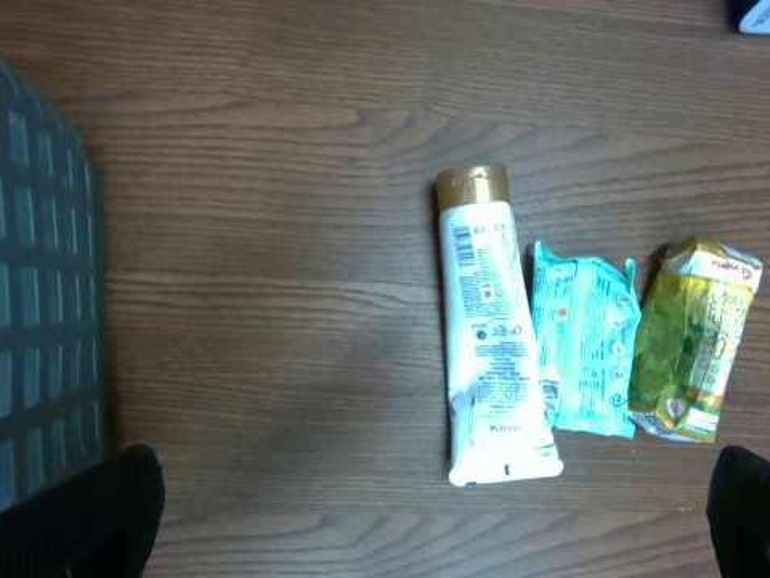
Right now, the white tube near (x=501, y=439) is 25.7 centimeters from the gripper tips.
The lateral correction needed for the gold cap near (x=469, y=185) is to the right.
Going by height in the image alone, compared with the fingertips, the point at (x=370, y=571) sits lower.
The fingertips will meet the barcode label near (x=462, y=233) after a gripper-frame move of 2.3 centimeters right, 4.2 centimeters down and 24.4 centimeters forward.
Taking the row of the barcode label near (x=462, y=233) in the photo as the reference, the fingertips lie below it.
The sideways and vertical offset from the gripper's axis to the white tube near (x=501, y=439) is 4.9 centimeters right and 16.4 centimeters down.
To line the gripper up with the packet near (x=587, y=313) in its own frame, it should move 11.2 centimeters right and 10.1 centimeters down.
